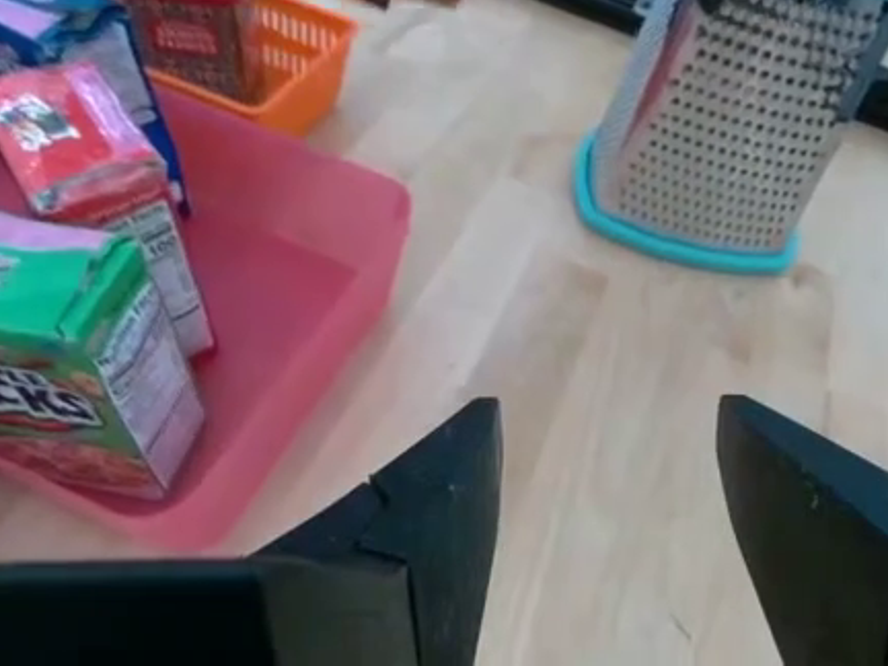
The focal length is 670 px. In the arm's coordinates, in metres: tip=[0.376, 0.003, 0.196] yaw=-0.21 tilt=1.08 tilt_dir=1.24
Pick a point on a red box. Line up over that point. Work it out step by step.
Red box: pixel (64, 142)
Where the gripper would land: below the image
Error right in the image ~ -0.160 m
Error up in the image ~ 0.128 m
Image right, in the arm's axes = (cos(yaw), sin(yaw)) = (cos(-0.21), sin(-0.21)) = (0.978, -0.208)
Image up, in the arm's axes = (-sin(yaw), cos(yaw)) = (0.208, 0.978)
Move = error right * image right + error up * image up = -0.160 * (0.978, -0.208) + 0.128 * (0.208, 0.978) = (-0.130, 0.158) m
New position = tip + move = (0.376, 0.003) + (-0.130, 0.158) = (0.246, 0.161) m
Distance to move = sqrt((-0.130)**2 + 0.158**2) = 0.205 m
Lined up to begin with (within 0.02 m)? 0.205 >= 0.02, so no
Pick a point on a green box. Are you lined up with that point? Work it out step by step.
Green box: pixel (38, 371)
Where the gripper would land: below the image
Error right in the image ~ -0.148 m
Error up in the image ~ 0.061 m
Image right, in the arm's axes = (cos(yaw), sin(yaw)) = (cos(-0.21), sin(-0.21)) = (0.978, -0.208)
Image up, in the arm's axes = (-sin(yaw), cos(yaw)) = (0.208, 0.978)
Move = error right * image right + error up * image up = -0.148 * (0.978, -0.208) + 0.061 * (0.208, 0.978) = (-0.132, 0.090) m
New position = tip + move = (0.376, 0.003) + (-0.132, 0.090) = (0.244, 0.093) m
Distance to move = sqrt((-0.132)**2 + 0.090**2) = 0.160 m
Lined up (within 0.02 m)? 0.160 >= 0.02, so no
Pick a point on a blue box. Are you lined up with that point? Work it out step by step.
Blue box: pixel (7, 19)
Where the gripper would land: below the image
Error right in the image ~ -0.210 m
Error up in the image ~ 0.194 m
Image right, in the arm's axes = (cos(yaw), sin(yaw)) = (cos(-0.21), sin(-0.21)) = (0.978, -0.208)
Image up, in the arm's axes = (-sin(yaw), cos(yaw)) = (0.208, 0.978)
Move = error right * image right + error up * image up = -0.210 * (0.978, -0.208) + 0.194 * (0.208, 0.978) = (-0.165, 0.233) m
New position = tip + move = (0.376, 0.003) + (-0.165, 0.233) = (0.211, 0.236) m
Distance to move = sqrt((-0.165)**2 + 0.233**2) = 0.286 m
Lined up (within 0.02 m)? 0.286 >= 0.02, so no
